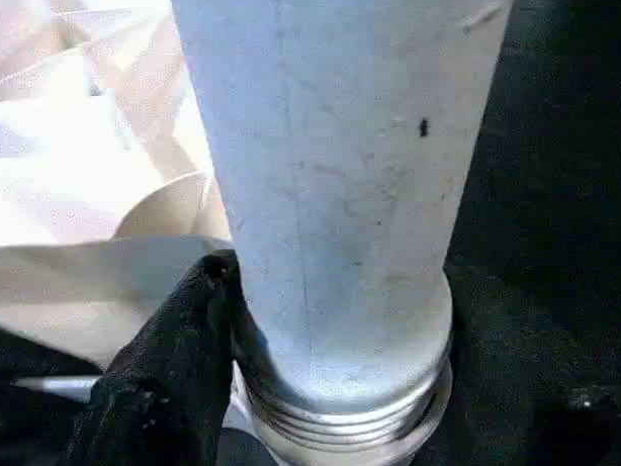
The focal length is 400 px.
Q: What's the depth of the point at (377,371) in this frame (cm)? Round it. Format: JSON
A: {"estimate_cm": 7}
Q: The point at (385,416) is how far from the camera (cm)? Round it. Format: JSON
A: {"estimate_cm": 8}
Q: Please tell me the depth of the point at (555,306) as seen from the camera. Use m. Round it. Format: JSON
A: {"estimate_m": 0.15}
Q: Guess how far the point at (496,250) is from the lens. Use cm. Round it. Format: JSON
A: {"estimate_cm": 17}
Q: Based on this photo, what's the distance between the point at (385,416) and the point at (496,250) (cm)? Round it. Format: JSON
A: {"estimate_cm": 12}
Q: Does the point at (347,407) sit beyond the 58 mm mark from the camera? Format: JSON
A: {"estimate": true}
